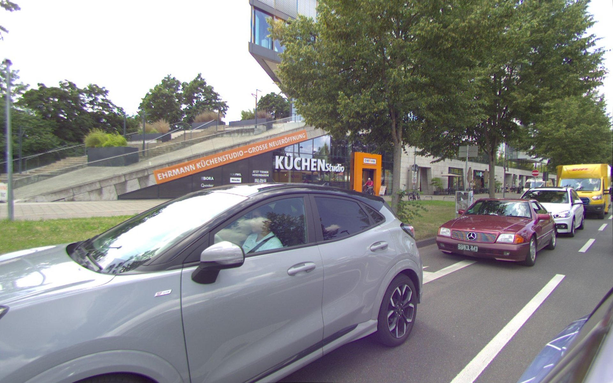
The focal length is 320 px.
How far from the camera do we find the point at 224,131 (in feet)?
86.6

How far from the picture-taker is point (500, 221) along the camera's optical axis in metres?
6.58

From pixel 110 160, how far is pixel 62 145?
22.6 metres

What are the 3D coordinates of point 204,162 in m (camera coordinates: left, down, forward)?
(6.28, -1.58, 20.26)

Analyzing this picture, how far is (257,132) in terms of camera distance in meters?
25.2

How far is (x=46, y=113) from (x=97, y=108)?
5892 mm

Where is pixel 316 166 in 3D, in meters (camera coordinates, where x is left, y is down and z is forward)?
(-1.14, -1.70, 26.43)

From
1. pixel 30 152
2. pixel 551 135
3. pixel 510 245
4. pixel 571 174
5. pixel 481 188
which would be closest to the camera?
pixel 510 245

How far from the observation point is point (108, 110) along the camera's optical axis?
42.7 meters

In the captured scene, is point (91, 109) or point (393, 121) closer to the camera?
point (393, 121)

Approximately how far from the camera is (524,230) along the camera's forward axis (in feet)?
20.1

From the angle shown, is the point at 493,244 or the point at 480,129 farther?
the point at 480,129

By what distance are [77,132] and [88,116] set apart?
5332mm

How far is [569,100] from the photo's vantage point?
28566 mm

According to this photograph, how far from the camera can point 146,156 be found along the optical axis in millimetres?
21010

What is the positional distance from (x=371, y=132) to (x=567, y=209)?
6.64 meters

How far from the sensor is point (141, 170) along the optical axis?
18.0 metres

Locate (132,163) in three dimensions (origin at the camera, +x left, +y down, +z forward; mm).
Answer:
(10783, -1464, 20055)

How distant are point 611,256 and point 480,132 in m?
11.8

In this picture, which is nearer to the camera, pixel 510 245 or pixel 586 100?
pixel 510 245

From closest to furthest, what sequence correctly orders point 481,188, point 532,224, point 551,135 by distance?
point 532,224, point 551,135, point 481,188

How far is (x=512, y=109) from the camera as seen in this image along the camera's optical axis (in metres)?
17.5

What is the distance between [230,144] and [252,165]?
205 centimetres
